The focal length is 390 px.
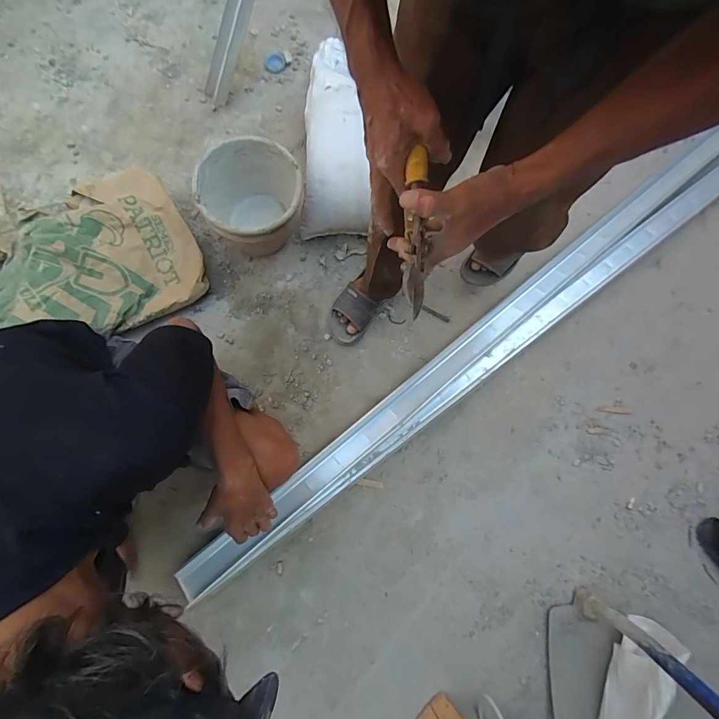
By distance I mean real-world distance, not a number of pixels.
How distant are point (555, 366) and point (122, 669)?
1.150 m

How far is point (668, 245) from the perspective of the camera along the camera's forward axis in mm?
1258

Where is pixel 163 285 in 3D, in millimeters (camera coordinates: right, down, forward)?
(-516, -193, 1004)

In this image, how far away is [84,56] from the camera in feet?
3.984

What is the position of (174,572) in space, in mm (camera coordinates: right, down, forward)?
(-410, 469, 839)

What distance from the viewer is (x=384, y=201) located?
46.0 centimetres

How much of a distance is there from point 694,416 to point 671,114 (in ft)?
3.607

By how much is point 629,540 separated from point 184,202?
1502 millimetres

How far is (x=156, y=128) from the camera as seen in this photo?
1172 millimetres

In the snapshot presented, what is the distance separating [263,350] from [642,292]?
1120 millimetres

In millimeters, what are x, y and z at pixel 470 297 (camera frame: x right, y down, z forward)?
(313, -177, 1153)

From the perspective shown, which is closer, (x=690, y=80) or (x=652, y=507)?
(x=690, y=80)

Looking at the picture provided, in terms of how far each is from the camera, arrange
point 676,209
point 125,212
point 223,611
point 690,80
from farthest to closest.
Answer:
point 676,209 > point 125,212 > point 223,611 > point 690,80

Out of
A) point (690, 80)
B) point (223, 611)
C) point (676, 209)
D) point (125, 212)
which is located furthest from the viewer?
point (676, 209)

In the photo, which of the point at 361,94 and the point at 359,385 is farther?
the point at 359,385

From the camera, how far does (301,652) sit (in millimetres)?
878

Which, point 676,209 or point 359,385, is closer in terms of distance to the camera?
point 359,385

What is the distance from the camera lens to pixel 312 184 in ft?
3.313

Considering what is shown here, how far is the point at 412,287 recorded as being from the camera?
0.380m

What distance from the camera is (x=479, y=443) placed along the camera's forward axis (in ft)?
3.493

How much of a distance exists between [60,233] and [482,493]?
3.944 ft

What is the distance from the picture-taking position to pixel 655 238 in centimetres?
123.1

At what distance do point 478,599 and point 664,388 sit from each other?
775 mm
